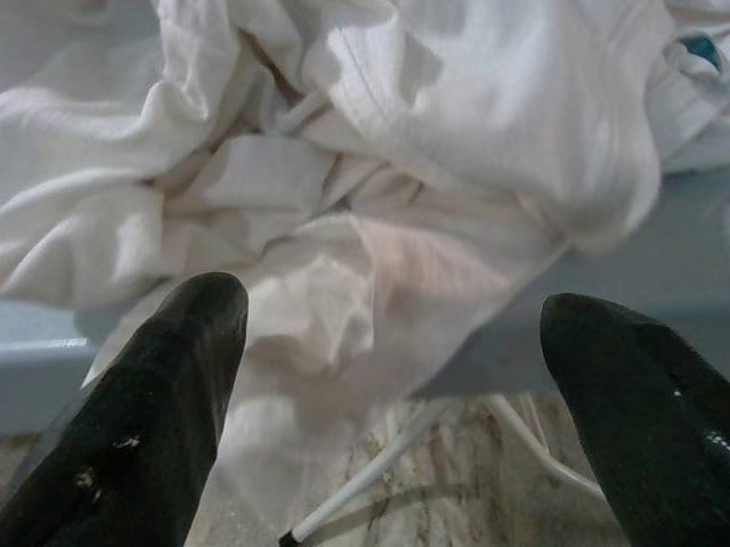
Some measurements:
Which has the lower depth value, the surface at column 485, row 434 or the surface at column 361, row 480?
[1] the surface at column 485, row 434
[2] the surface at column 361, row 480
[2] the surface at column 361, row 480
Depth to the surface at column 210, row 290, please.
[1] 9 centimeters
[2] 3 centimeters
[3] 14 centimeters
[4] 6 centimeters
[1] 9 centimeters
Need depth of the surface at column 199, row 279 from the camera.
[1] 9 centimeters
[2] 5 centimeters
[1] 9 centimeters
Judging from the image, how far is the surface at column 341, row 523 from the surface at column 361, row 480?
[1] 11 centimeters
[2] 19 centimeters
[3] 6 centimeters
[1] 11 centimeters
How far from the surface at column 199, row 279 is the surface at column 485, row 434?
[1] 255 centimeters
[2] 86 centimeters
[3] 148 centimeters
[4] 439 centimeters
[2] 86 centimeters
